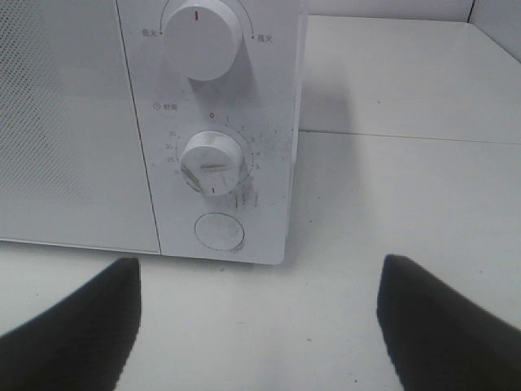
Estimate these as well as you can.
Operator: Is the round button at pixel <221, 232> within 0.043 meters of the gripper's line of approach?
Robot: no
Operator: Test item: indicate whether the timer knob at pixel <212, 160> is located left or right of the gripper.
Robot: left
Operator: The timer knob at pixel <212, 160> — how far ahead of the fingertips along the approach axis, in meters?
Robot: 0.121 meters
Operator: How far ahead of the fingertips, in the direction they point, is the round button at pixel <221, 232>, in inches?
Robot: 6.1 inches
